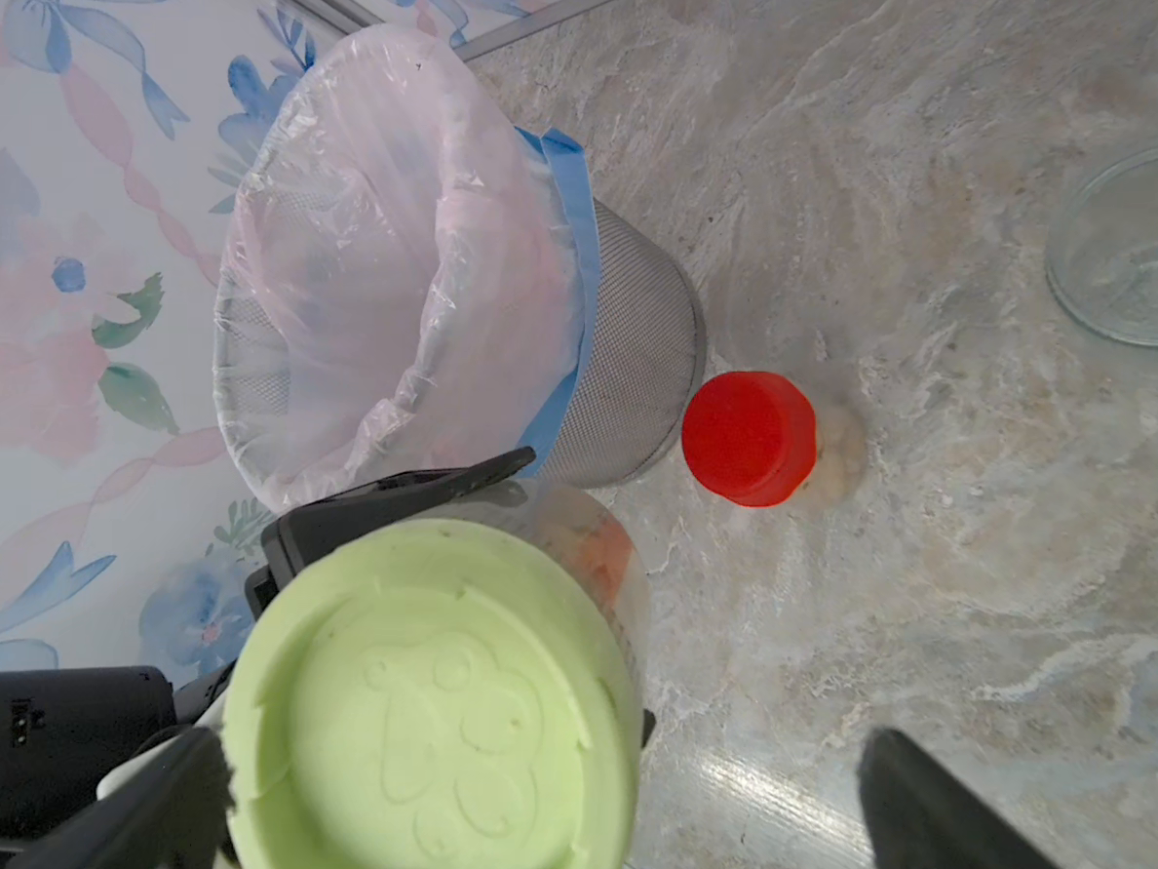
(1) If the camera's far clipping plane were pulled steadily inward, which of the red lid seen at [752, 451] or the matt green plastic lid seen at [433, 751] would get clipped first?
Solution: the red lid
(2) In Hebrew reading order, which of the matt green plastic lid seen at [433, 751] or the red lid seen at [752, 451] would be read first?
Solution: the red lid
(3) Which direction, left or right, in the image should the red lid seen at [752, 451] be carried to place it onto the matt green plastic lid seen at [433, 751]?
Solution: left
